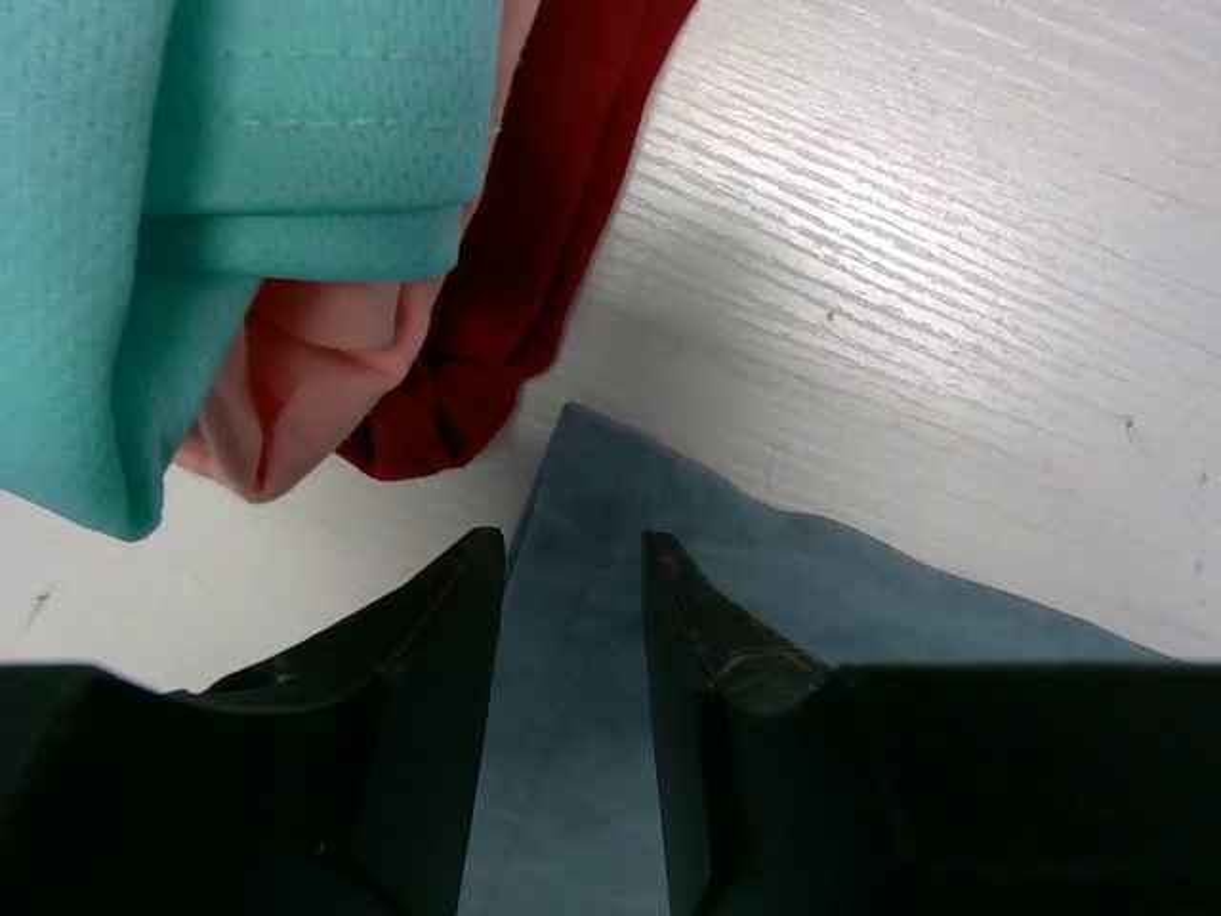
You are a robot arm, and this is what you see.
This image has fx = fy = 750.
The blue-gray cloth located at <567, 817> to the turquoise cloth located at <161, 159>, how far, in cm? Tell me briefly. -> Estimated: 16.9 cm.
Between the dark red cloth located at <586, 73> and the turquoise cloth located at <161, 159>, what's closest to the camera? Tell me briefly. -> The turquoise cloth is closer.
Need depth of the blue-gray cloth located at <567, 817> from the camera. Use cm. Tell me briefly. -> The depth is 18.7 cm.
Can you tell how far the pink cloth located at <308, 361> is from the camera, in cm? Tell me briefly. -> The depth is 11.2 cm.
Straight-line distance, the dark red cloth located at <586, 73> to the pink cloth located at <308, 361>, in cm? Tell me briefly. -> It's about 7.1 cm.
